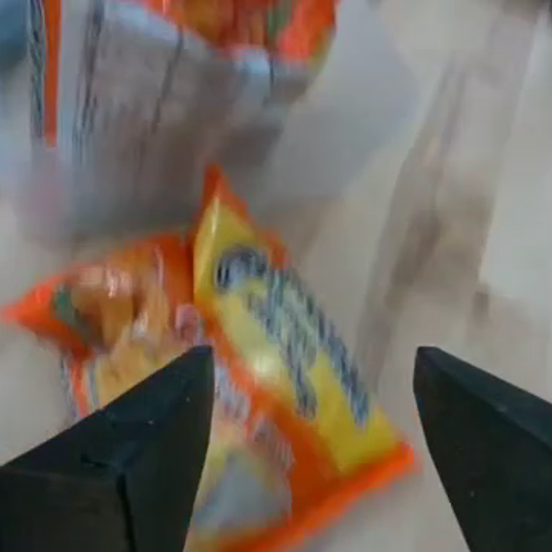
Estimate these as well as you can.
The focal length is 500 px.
Q1. How far forward, along the gripper's axis, is the red-and-yellow noodle packet @ column 302, row 414 from the tips of the jaws?
A1. ~4.8 cm.

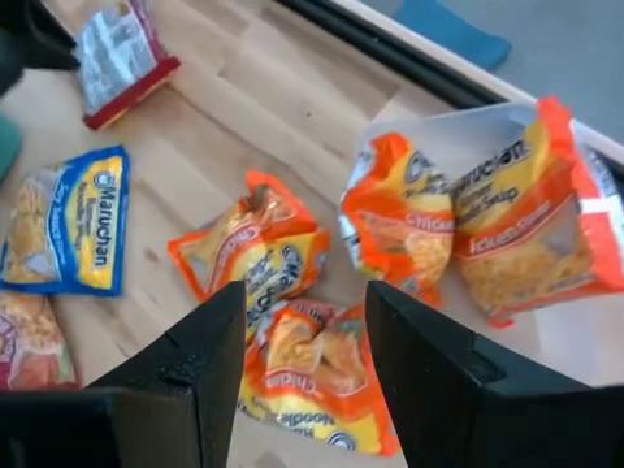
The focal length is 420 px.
Q2. How far forward, along the gripper's axis, is the orange packet @ column 395, row 220 from the tips of the jaws?
A2. ~17.1 cm.

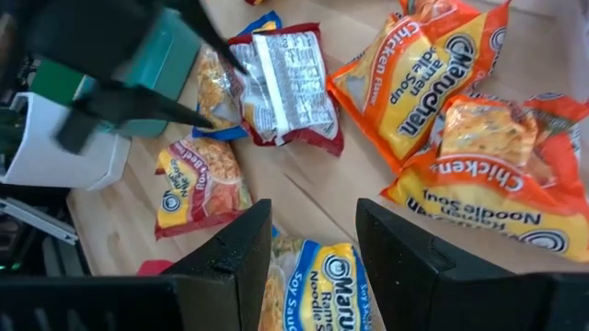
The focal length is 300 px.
Q3. How far forward, along the gripper's axis, is the blue-and-yellow noodle packet @ column 217, row 107 from the tips of the jaws?
A3. ~24.5 cm.

